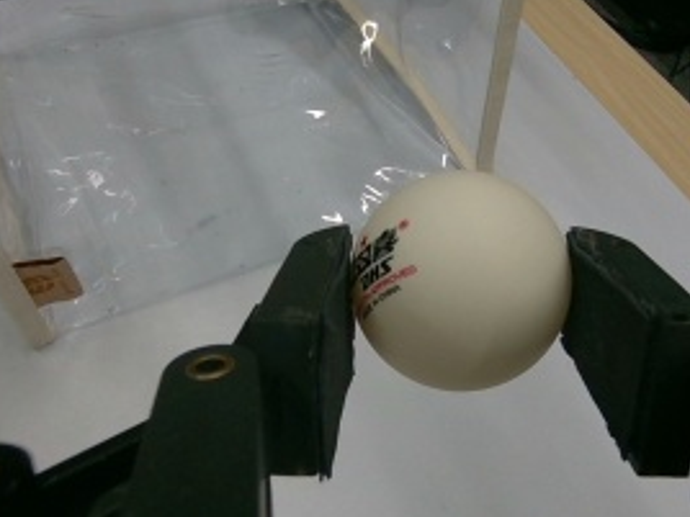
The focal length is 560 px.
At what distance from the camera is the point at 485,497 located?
24.1 centimetres

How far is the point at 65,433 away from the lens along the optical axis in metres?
0.253

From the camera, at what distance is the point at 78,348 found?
272 millimetres

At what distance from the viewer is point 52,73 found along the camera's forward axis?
0.364 metres

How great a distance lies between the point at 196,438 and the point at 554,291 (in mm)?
53

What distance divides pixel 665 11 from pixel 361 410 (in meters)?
1.557

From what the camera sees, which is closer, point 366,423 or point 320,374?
point 320,374

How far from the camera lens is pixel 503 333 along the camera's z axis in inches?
3.08

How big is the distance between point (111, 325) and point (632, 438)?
9.99 inches

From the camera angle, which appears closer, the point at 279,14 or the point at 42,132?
the point at 42,132

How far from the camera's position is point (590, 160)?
13.69 inches

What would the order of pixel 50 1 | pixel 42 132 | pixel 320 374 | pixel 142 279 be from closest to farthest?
1. pixel 320 374
2. pixel 142 279
3. pixel 42 132
4. pixel 50 1

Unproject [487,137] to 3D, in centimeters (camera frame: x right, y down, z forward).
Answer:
(8.0, -6.7, 30.3)

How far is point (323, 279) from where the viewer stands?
8.1 cm

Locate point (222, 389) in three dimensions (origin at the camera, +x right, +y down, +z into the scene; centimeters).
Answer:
(-1.3, 1.5, 6.6)

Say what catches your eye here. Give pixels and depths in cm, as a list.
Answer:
- ping-pong ball [462,279]: 7.7 cm

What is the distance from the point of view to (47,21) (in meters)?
0.384

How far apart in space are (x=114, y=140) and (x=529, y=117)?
260 mm
